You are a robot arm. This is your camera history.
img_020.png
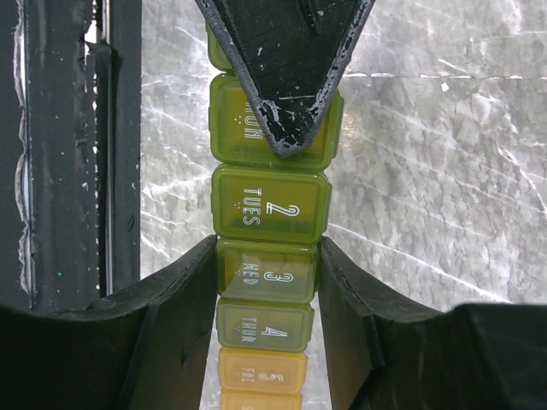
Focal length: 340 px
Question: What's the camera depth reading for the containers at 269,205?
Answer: About 0.119 m.

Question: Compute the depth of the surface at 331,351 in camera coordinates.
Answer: About 0.106 m.

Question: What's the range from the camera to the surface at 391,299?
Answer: About 0.079 m.

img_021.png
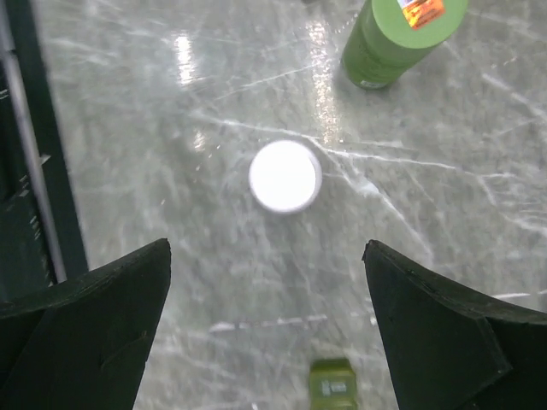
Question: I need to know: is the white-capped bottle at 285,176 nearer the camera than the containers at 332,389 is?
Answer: Yes.

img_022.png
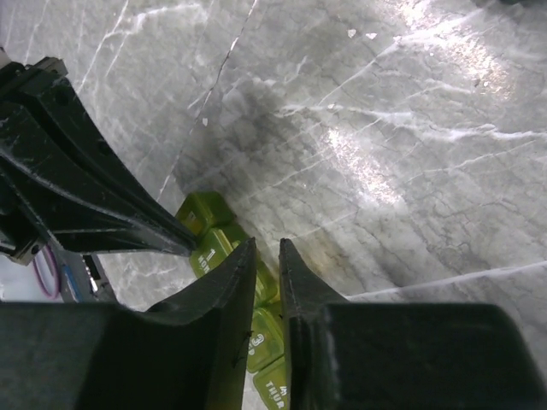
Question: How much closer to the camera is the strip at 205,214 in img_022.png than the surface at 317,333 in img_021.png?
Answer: 0.093 m.

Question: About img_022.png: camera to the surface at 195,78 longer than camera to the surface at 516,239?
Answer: Yes.

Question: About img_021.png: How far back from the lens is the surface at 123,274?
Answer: About 0.103 m.

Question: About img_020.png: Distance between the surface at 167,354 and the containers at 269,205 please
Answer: About 0.057 m.

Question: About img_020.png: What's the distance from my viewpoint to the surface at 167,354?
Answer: About 0.081 m.

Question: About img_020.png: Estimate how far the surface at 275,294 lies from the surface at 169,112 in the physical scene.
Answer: About 0.210 m.

